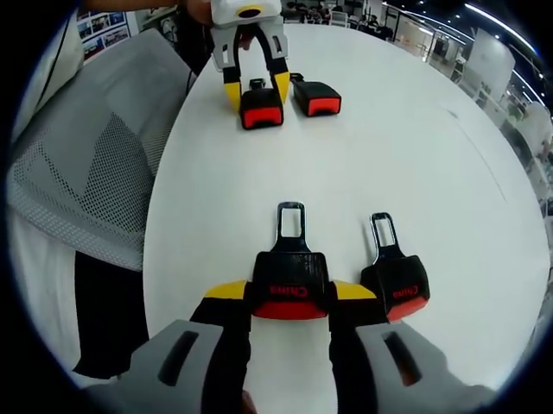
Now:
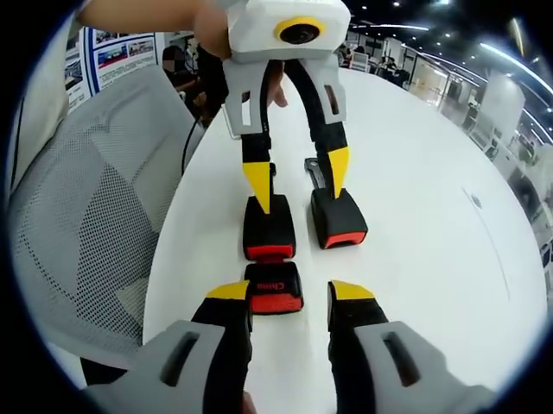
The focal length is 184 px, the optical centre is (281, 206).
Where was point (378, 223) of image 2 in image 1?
[354, 108]
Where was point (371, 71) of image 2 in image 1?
[352, 27]
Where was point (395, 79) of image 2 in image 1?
[378, 35]
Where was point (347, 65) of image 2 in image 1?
[327, 23]
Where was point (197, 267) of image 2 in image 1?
[204, 144]
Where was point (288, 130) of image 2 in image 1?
hidden
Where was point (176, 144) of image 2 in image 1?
[176, 84]
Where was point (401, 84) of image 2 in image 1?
[384, 39]
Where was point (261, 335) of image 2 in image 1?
[262, 176]
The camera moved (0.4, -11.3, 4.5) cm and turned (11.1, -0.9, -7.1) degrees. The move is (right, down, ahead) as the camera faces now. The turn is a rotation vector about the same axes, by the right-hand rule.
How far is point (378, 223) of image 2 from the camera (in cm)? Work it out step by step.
In image 1: (354, 108)
Lens distortion: too large to triangulate
Depth ≈ 21.8 cm
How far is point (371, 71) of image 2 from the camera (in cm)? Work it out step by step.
In image 1: (352, 27)
Lens distortion: too large to triangulate
Depth ≈ 311.1 cm
